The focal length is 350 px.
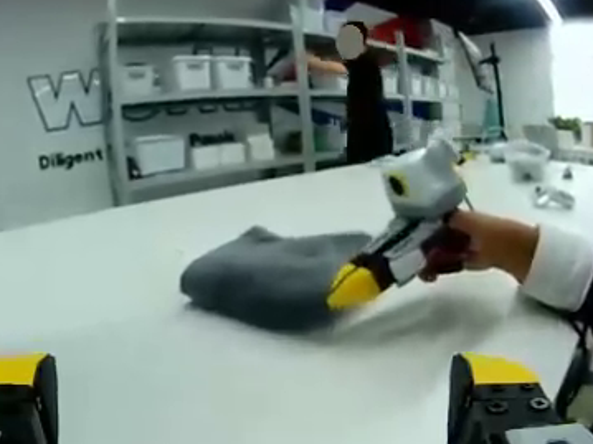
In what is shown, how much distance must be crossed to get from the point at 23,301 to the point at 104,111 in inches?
94.95

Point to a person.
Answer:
(365, 99)

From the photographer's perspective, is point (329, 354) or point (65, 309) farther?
point (65, 309)

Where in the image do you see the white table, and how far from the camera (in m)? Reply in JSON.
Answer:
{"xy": [128, 354], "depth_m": 0.305}

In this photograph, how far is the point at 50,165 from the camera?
2114 millimetres

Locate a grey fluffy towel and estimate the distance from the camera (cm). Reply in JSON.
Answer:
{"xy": [266, 274], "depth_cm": 37.6}

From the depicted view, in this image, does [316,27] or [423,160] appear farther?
[316,27]

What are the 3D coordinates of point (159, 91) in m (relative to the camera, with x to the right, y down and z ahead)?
(-0.957, -0.930, 2.234)

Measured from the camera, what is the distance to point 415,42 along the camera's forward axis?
181.04 inches

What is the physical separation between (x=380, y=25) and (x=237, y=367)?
493.8 cm

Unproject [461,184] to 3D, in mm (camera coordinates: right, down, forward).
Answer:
(168, -36, 326)

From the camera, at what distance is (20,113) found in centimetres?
188.8

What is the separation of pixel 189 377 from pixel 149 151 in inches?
89.99

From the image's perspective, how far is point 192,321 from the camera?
37.5 centimetres

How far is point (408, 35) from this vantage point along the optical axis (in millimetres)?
4510

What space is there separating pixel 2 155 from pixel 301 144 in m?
2.64

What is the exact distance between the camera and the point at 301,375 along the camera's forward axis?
0.28 meters

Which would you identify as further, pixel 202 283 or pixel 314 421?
pixel 202 283

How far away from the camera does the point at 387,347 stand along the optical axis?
315mm

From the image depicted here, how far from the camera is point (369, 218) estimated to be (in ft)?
2.50
